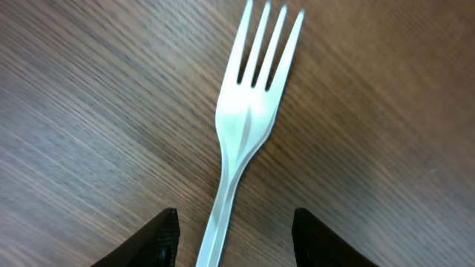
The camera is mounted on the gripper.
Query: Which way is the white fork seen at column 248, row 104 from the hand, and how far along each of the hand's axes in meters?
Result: right: 0.005 / up: 0.037 / forward: 0.031
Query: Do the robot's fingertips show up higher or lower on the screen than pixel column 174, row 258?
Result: higher
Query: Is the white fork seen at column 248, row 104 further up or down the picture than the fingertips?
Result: up
